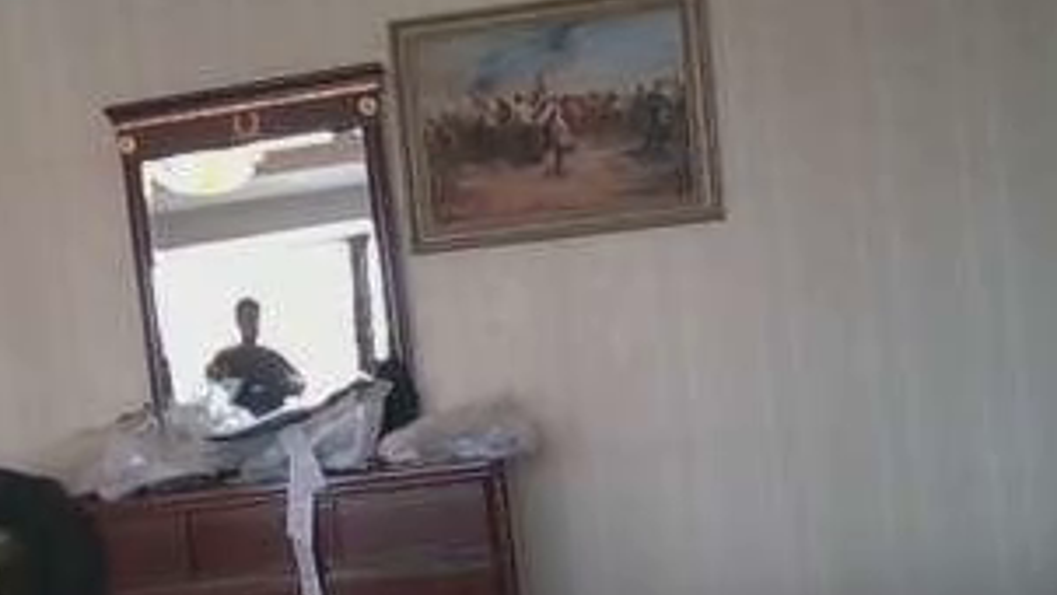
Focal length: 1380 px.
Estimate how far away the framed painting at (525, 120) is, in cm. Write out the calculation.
True size: about 80.5 cm
Edge pixels: (400, 136), (709, 99)
Size in pixels = sqrt((709 - 400)^2 + (136 - 99)^2) = 311 px
Distance = focal length * true size / size in pixels = 1380 * 80.5 / 311 = 357.2 cm
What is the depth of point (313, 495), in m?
3.22
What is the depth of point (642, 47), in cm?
353.8
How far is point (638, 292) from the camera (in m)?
3.60
